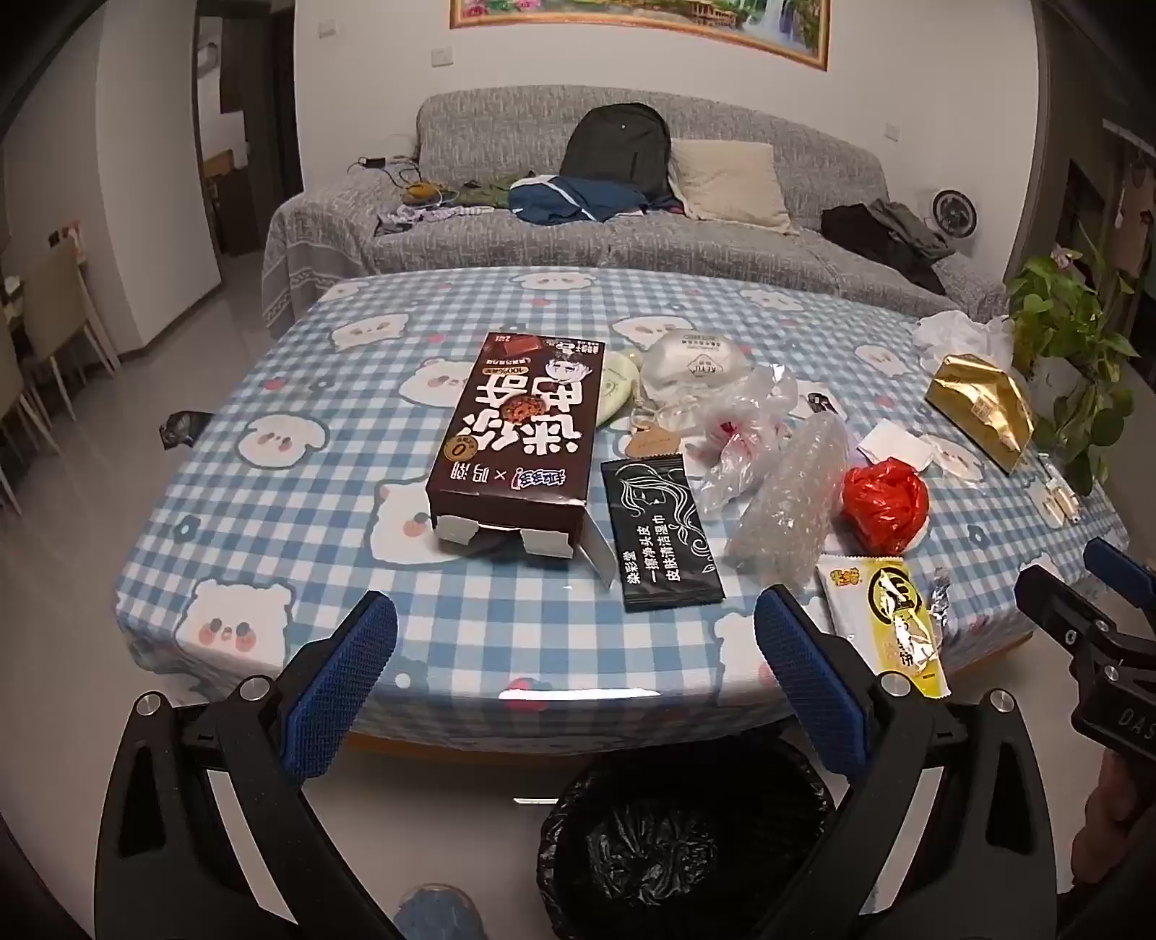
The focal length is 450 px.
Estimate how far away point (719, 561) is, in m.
0.27
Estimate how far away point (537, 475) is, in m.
0.25
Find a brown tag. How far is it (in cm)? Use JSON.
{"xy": [652, 442], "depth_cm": 33.3}
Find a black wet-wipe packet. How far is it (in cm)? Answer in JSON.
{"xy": [664, 553], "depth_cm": 26.5}
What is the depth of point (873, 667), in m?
0.20
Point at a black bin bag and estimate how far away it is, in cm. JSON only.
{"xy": [676, 840], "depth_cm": 45.2}
